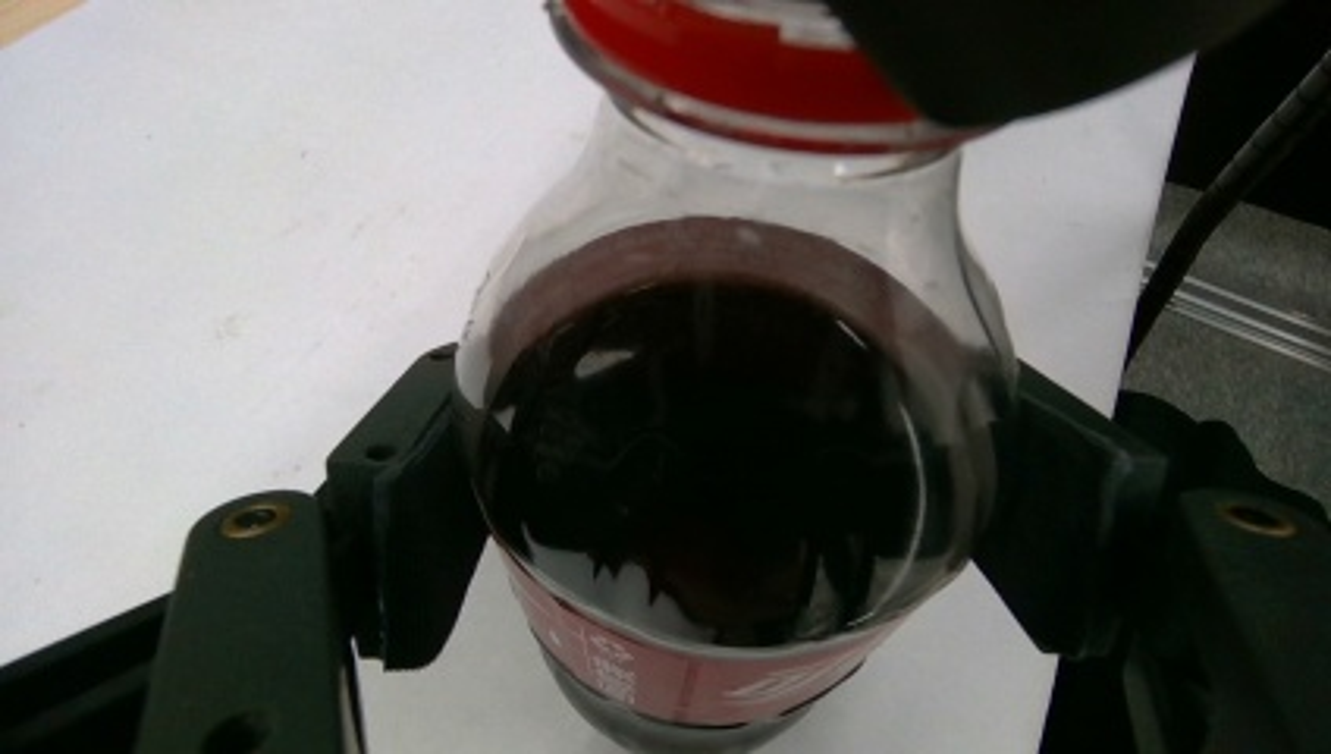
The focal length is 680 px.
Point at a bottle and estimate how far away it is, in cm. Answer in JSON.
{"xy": [736, 369], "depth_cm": 6.6}
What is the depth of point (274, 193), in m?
0.271
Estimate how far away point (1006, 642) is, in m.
0.182
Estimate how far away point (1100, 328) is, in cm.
23.7
